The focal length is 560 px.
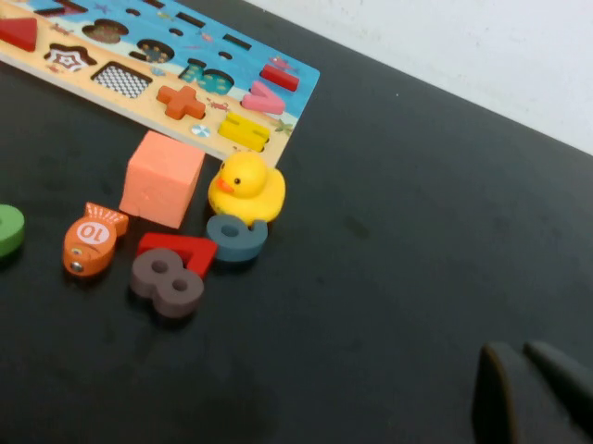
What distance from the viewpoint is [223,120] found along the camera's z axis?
402 millimetres

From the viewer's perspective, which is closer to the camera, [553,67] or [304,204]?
[304,204]

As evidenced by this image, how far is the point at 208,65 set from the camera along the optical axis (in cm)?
45.8

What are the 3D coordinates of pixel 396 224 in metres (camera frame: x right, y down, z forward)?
(0.077, -0.003, 0.402)

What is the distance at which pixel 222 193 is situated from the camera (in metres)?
0.340

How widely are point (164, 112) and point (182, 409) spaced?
22.1 cm

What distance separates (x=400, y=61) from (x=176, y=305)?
401 millimetres

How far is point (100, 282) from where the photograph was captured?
11.32 inches

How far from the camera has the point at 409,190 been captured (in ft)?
1.435

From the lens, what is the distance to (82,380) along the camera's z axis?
0.819 ft

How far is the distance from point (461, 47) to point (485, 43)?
22 millimetres

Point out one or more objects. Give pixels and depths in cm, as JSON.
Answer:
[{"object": "red seven", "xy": [178, 252], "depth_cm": 30.6}, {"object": "glossy yellow duck", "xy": [246, 188], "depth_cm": 33.3}, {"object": "blue-grey numeral", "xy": [238, 237], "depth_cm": 32.8}, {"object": "salmon cube", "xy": [164, 178], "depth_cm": 31.0}, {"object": "brown eight", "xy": [168, 282], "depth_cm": 28.7}, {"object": "orange fish", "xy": [94, 242], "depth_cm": 28.8}]

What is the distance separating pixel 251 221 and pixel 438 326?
132 mm

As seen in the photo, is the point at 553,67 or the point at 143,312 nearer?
the point at 143,312

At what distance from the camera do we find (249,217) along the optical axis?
342 millimetres

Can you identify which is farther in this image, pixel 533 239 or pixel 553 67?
pixel 553 67

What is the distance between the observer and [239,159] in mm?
332

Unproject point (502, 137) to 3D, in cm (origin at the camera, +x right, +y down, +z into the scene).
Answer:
(20.9, -9.0, 55.2)
